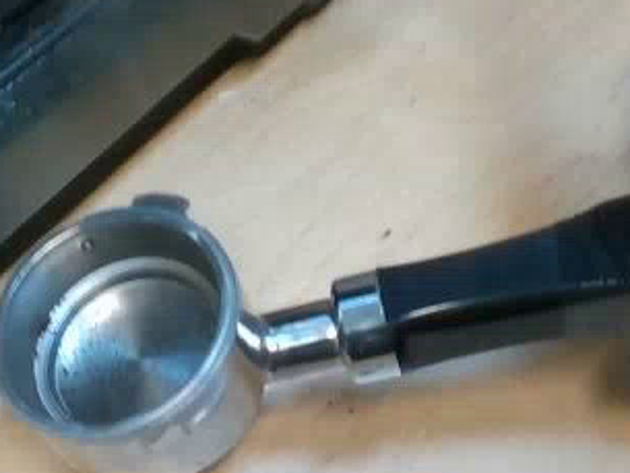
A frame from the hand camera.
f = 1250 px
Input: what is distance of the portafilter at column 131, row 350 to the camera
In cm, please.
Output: 31.6 centimeters
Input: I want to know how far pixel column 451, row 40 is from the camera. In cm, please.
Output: 44.0 centimeters
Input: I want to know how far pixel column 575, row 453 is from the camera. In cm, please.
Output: 33.8 centimeters
